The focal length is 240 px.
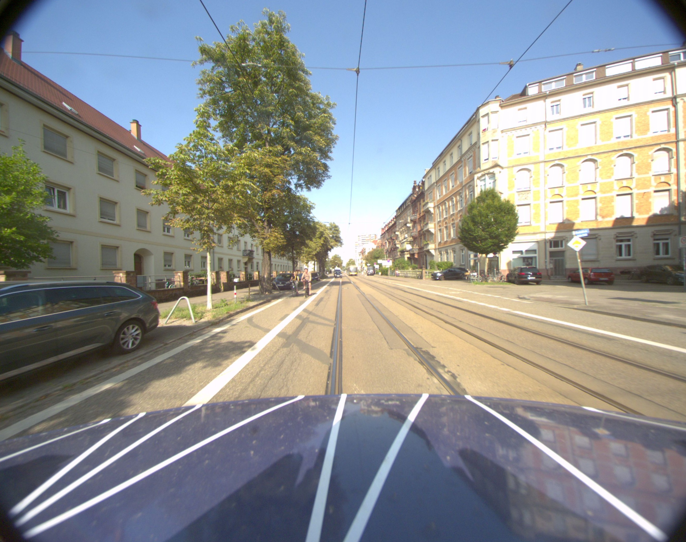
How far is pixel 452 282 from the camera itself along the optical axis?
26579 mm

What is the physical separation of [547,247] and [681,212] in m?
10.2

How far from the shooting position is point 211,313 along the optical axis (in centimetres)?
914

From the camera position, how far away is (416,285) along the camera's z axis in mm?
25016

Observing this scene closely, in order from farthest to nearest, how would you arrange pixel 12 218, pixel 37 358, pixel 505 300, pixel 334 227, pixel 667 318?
1. pixel 334 227
2. pixel 505 300
3. pixel 12 218
4. pixel 667 318
5. pixel 37 358

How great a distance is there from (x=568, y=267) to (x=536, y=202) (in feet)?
24.7

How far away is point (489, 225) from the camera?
76.5 feet

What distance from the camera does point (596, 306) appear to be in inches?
371

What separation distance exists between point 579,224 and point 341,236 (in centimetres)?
4173

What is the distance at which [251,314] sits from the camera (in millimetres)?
9886

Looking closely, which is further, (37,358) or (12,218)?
(12,218)

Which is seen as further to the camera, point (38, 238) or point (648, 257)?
point (648, 257)

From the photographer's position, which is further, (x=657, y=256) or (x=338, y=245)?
(x=338, y=245)

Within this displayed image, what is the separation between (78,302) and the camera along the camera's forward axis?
164 inches

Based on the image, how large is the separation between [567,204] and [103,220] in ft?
131

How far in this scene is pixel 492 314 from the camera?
27.8 ft

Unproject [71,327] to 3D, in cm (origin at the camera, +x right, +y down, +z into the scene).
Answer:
(-436, 86, 385)

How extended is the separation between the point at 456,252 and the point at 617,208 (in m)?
16.0

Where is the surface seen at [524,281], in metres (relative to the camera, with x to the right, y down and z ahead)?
(15.57, 0.65, 20.83)

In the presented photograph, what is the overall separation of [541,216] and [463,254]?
32.7ft

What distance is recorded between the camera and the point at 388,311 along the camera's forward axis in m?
9.60

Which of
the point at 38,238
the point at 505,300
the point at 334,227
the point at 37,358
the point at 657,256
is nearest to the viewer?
the point at 37,358

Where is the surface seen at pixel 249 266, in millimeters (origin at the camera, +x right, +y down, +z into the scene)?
(-15448, -1107, 39141)
